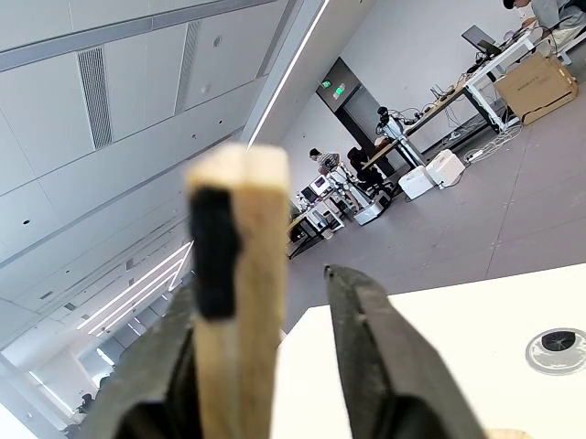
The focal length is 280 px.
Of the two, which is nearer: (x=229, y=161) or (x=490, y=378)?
(x=229, y=161)

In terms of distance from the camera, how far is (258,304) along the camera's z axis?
0.051m

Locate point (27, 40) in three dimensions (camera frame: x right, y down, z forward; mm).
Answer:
(-1455, -1117, 1491)

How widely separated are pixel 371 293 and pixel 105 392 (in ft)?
0.206

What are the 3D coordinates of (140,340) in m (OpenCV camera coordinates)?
(-0.034, 0.023, 0.064)

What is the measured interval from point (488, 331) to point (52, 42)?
8.020 feet

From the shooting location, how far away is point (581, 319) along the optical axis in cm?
28.4

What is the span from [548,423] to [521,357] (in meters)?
0.080

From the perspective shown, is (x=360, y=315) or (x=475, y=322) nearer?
(x=360, y=315)

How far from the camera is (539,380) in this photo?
27.1 cm

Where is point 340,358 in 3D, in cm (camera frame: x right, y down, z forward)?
(1.5, 3.4, 8.0)

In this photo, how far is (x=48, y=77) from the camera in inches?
69.19

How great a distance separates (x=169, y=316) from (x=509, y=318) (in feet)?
1.397

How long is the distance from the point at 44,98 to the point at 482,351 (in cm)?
263.4

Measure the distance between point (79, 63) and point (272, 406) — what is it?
2.558 m

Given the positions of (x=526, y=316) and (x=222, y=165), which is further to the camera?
(x=526, y=316)

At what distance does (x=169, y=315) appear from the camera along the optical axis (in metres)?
0.069

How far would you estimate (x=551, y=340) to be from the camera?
0.961ft

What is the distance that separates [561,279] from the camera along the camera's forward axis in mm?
334

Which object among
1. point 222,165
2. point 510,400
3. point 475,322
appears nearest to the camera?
point 222,165

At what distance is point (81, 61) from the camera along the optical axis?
1826 millimetres

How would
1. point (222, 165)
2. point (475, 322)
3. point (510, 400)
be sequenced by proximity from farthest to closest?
point (475, 322), point (510, 400), point (222, 165)

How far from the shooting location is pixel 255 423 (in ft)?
0.197
